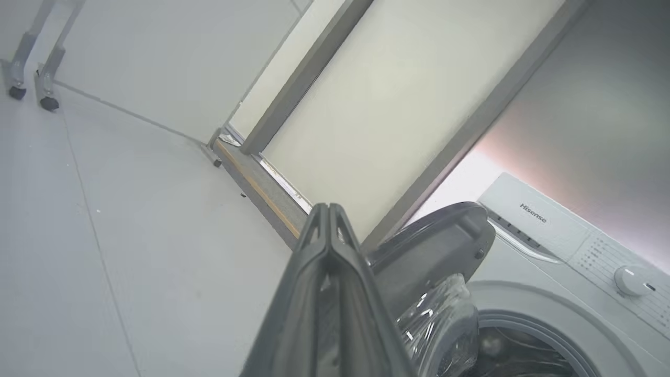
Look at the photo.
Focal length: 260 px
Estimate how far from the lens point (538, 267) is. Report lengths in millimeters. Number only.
476
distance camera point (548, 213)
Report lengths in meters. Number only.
0.481
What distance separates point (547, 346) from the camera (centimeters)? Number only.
46.8
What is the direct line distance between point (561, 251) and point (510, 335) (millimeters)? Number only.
198
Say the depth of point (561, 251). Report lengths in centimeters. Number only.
46.0
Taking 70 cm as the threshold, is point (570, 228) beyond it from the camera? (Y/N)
N
